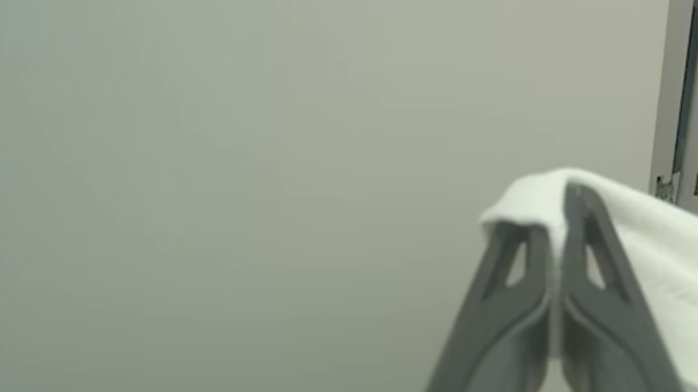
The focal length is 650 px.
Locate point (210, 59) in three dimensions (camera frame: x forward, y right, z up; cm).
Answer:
(72.4, -13.7, 14.3)

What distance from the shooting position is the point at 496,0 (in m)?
0.668

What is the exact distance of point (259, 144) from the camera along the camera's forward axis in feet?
2.532

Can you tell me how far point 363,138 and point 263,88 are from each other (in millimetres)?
118

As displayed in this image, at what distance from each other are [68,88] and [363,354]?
0.480 meters

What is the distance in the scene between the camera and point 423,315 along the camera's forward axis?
2.929ft

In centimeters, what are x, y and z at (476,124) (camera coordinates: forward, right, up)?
(74.4, 14.5, 8.4)

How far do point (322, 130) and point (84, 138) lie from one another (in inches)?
9.65

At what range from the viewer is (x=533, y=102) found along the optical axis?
28.54 inches

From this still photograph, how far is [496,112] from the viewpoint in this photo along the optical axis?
0.733 m

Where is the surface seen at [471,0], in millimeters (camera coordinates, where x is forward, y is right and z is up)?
(671, 126, 208)

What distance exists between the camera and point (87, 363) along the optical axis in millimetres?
948

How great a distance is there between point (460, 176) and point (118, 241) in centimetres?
40.3

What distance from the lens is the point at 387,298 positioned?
2.887 feet

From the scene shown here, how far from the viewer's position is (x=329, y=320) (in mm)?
901

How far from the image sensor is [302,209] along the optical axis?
0.815m

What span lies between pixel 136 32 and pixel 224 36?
0.083 m

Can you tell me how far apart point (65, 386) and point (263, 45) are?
1.811ft
